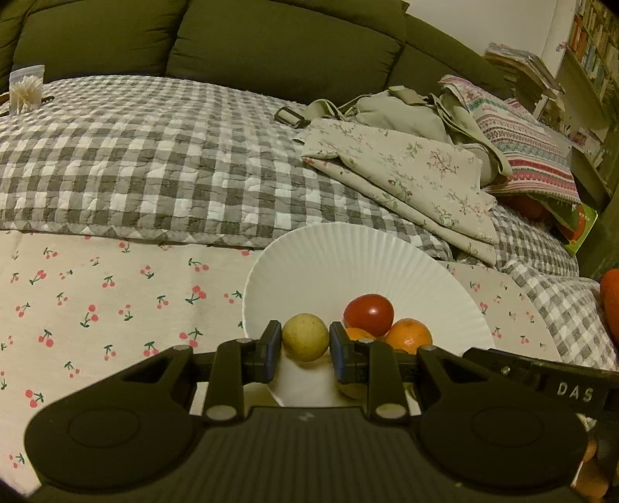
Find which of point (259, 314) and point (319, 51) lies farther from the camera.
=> Point (319, 51)
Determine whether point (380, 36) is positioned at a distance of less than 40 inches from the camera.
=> Yep
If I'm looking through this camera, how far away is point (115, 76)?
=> 17.7 inches
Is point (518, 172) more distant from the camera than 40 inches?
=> Nope
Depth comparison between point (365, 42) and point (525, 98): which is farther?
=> Point (525, 98)
